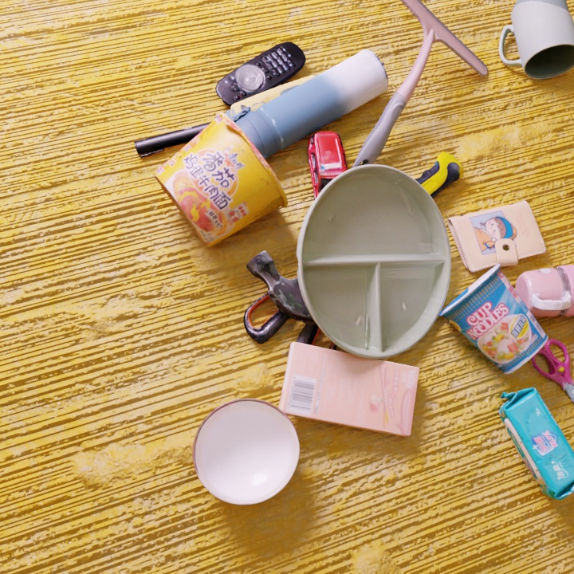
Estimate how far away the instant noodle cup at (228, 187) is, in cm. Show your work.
Opposite edges: (217, 114), (284, 207)
Physical size across the view: about 13.7 cm
Size in pixels = sqrt((284 - 217)^2 + (207 - 114)^2) = 115 px
Focal length: about 730 px
Distance = focal length * physical size / size in pixels = 730 * 13.7 / 115 = 87.0 cm
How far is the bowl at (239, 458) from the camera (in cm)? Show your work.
Opposite edges: (192, 452), (300, 452)
Physical size across the view: about 11.9 cm
Size in pixels = 300 - 192 = 108 px
Distance = focal length * physical size / size in pixels = 730 * 11.9 / 108 = 80.4 cm
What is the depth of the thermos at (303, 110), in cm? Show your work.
Opposite edges: (248, 139), (383, 65)
Physical size across the view: about 20.3 cm
Size in pixels = sqrt((383 - 248)^2 + (139 - 65)^2) = 154 px
Distance = focal length * physical size / size in pixels = 730 * 20.3 / 154 = 96.2 cm
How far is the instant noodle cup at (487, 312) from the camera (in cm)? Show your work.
Opposite edges: (468, 287), (530, 359)
Physical size across the view: about 11.7 cm
Size in pixels = sqrt((530 - 468)^2 + (359 - 287)^2) = 95 px
Distance = focal length * physical size / size in pixels = 730 * 11.7 / 95 = 89.9 cm
